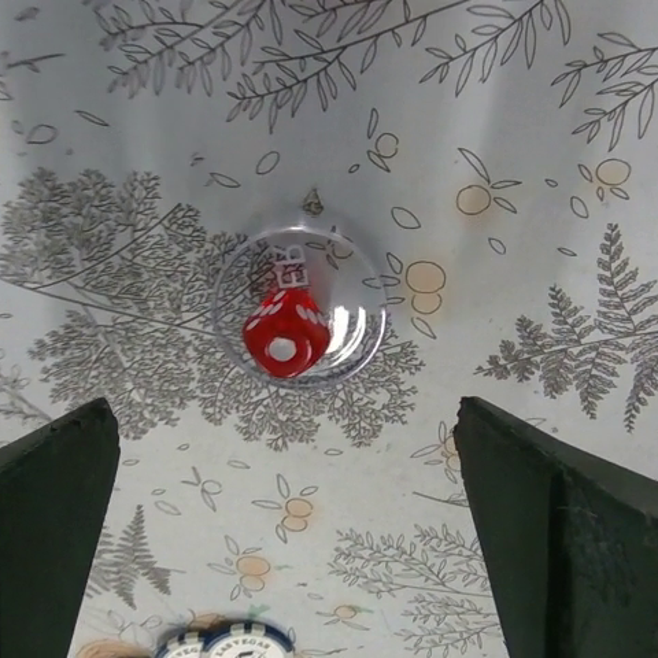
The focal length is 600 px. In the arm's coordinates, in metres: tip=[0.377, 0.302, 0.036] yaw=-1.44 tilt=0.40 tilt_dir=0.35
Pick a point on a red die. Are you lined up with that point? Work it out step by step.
Red die: pixel (285, 328)
Where the gripper would land: (289, 387)
Error right in the picture ≈ -0.002 m
Error up in the picture ≈ 0.017 m
Picture right, in the arm's axes = (cos(yaw), sin(yaw)) = (cos(-1.44), sin(-1.44)) = (0.130, -0.991)
Picture up, in the arm's axes = (-sin(yaw), cos(yaw)) = (0.991, 0.130)
Move = error right · picture right + error up · picture up = -0.002 · (0.130, -0.991) + 0.017 · (0.991, 0.130) = (0.017, 0.004) m
Goal = tip + move = (0.377, 0.302) + (0.017, 0.004) = (0.394, 0.306) m
Length of the move = √(0.017² + 0.004²) = 0.017 m
Lined up (within 0.02 m)? 0.017 < 0.02, so yes
